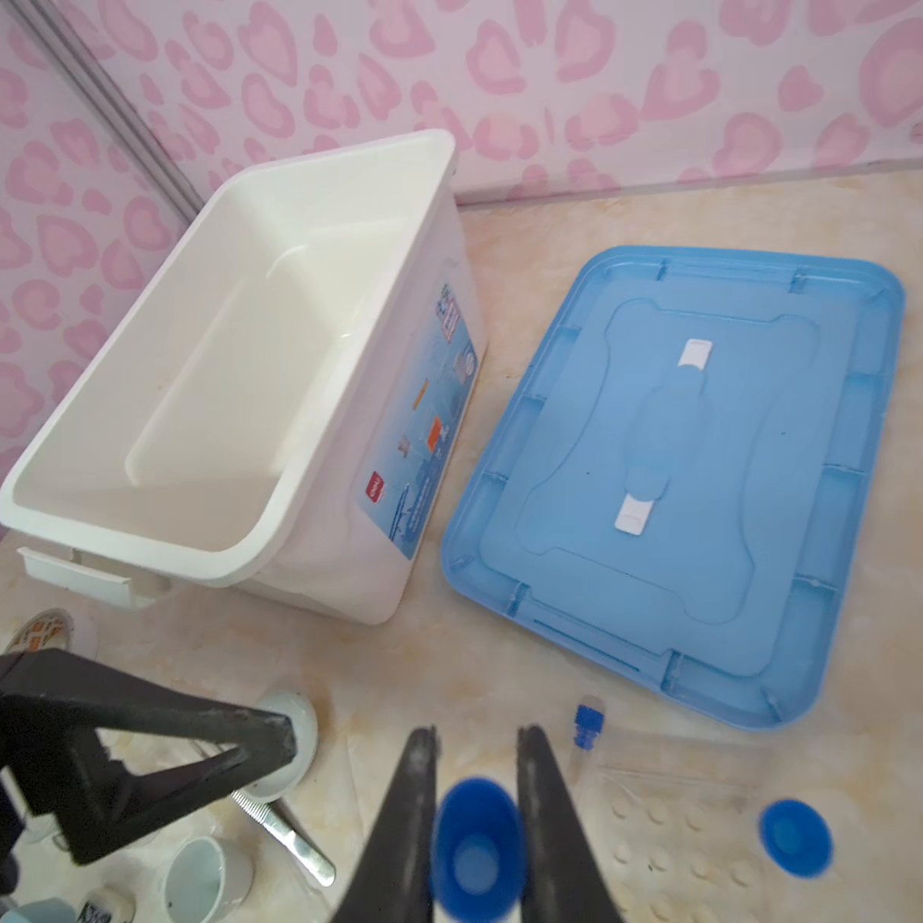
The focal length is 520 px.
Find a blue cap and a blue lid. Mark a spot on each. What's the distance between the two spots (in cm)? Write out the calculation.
Blue cap: pixel (791, 824), depth: about 25.8 cm
Blue lid: pixel (658, 521), depth: about 35.1 cm
Offset in the image plane: about 13.6 cm
Depth offset = 35.1 - 25.8 = 9.3 cm
Straight-line distance = sqrt(offset in the image plane^2 + depth offset^2) = sqrt(13.6^2 + 9.3^2) = 16.5 cm
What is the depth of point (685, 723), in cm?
29.4
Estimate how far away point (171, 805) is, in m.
0.16
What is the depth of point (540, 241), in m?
0.54
